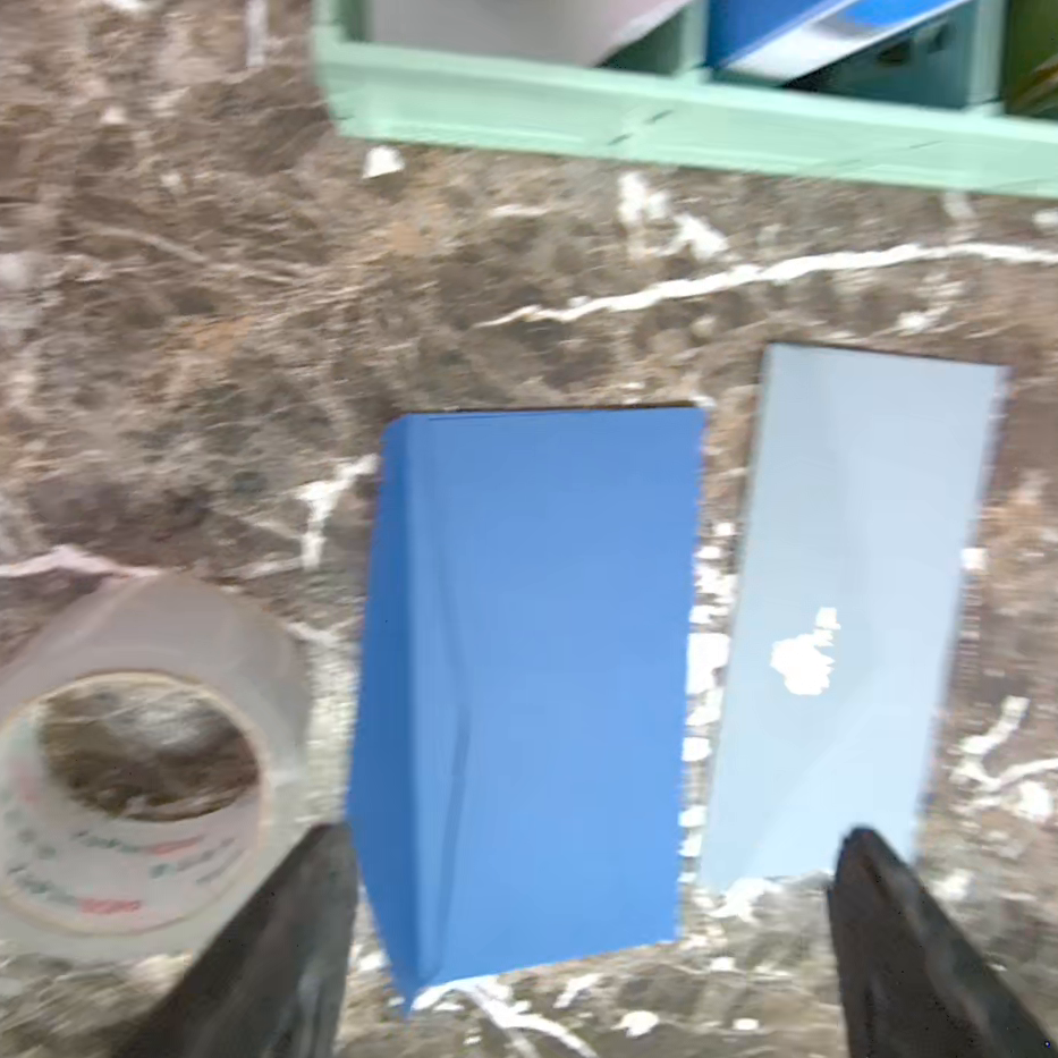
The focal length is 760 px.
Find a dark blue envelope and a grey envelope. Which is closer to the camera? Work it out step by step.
Dark blue envelope: pixel (533, 677), depth ≈ 29.2 cm
Grey envelope: pixel (851, 607), depth ≈ 32.1 cm
Comparison: 29.2 < 32.1
Answer: dark blue envelope
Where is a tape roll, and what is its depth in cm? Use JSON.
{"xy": [118, 775], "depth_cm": 26.1}
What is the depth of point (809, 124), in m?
0.19
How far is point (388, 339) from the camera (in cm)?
25.6
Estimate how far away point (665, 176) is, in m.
0.27
